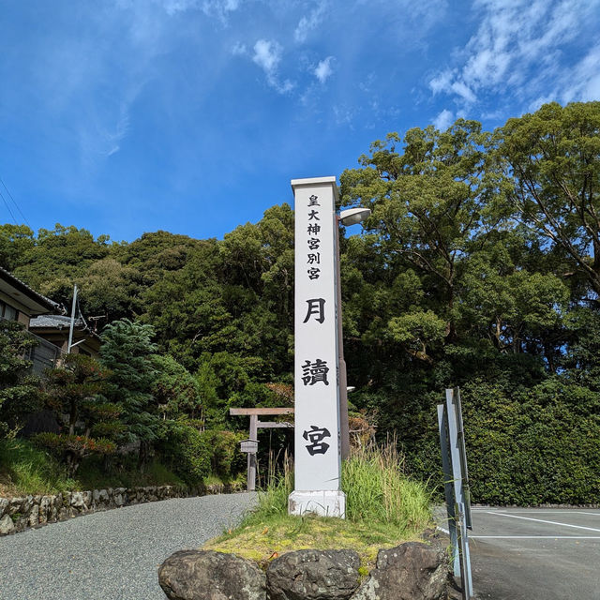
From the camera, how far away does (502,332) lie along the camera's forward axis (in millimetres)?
15367

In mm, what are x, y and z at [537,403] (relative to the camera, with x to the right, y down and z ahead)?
(5998, 2614, 12320)

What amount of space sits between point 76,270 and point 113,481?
19068 millimetres

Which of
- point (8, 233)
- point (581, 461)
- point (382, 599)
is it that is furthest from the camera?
point (8, 233)

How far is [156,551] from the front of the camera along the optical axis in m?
5.04

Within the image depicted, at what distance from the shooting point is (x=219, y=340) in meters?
17.0

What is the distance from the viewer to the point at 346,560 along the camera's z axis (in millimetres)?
2814

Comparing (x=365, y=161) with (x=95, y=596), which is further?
(x=365, y=161)

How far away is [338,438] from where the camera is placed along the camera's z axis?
4.11 metres

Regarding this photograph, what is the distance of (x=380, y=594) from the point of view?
2.74m

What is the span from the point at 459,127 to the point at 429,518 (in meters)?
13.5

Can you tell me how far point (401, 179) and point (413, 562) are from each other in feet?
40.5

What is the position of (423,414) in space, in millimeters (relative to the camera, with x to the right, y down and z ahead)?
(3429, 3194, 13578)

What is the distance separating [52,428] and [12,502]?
11.2ft

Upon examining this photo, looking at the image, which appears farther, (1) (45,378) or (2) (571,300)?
(2) (571,300)

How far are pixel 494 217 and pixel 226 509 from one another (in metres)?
9.90

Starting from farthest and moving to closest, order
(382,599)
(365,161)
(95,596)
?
(365,161)
(95,596)
(382,599)

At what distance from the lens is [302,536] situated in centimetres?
325

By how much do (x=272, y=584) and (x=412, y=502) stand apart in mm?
1429

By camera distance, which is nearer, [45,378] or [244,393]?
[45,378]

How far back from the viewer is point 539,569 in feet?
13.0

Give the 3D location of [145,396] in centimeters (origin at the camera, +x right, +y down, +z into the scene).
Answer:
(-305, 190, 964)

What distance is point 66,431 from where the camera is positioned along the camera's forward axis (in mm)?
8203
